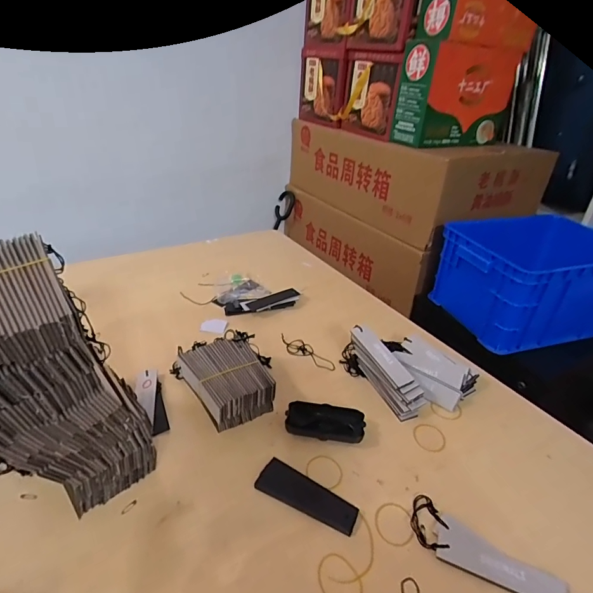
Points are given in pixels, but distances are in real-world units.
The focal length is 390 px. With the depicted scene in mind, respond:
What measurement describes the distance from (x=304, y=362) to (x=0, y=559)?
0.461 meters

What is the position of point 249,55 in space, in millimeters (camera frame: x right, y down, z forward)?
(-183, -941, 1522)

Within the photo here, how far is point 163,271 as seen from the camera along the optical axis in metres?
0.967

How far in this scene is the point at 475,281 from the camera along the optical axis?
0.949 m

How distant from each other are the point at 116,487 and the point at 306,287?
0.549 meters

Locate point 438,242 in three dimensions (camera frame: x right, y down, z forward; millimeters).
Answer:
(392, -149, 1079)

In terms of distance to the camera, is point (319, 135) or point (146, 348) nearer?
point (146, 348)

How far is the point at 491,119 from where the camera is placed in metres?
1.326

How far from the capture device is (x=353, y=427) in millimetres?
561

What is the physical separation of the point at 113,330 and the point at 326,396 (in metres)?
0.432

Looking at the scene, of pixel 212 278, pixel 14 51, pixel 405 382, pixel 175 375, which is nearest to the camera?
pixel 405 382

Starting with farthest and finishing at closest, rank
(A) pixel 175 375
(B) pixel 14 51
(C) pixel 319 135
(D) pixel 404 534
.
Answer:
(C) pixel 319 135 → (B) pixel 14 51 → (A) pixel 175 375 → (D) pixel 404 534

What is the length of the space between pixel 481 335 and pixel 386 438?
0.530 meters

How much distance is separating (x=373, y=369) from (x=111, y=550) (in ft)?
1.357

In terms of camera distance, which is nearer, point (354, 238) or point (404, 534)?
point (404, 534)

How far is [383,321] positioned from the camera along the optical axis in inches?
32.23

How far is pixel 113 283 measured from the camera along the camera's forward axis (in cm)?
89.6

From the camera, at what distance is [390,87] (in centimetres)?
121.3

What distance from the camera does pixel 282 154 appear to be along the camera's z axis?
157.9cm

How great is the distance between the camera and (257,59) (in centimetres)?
154.1

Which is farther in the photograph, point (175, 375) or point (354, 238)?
point (354, 238)

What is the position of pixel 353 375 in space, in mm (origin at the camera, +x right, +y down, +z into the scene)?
(97, 135, 664)

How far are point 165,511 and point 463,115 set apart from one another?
1.312m
